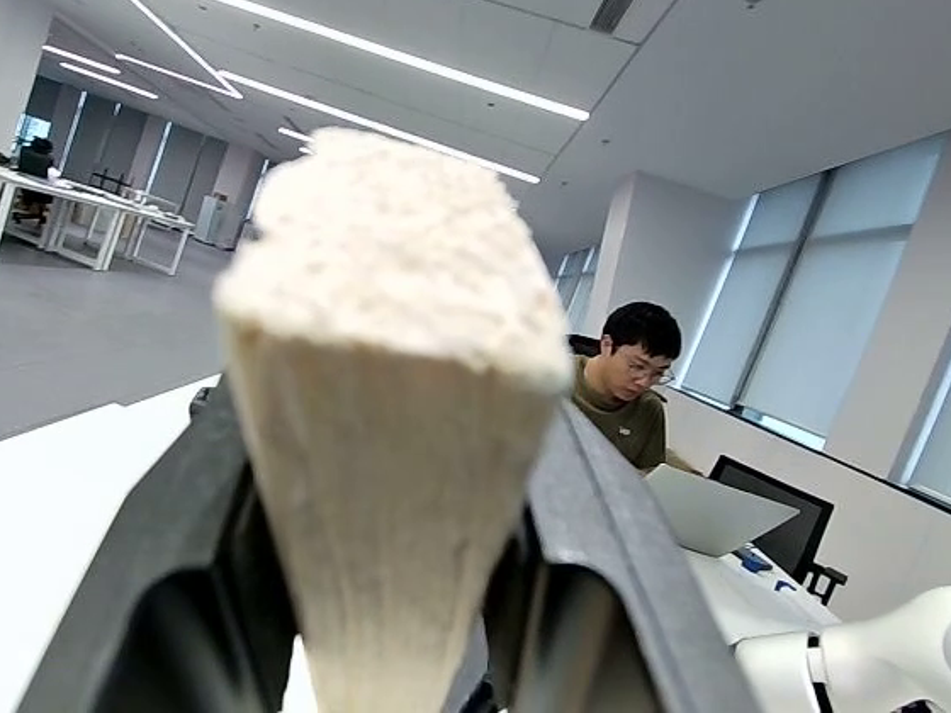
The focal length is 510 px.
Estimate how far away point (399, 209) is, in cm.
6.3
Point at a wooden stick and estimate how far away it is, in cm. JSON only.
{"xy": [394, 321], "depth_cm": 5.3}
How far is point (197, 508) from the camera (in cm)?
6.1
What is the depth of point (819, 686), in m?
0.363
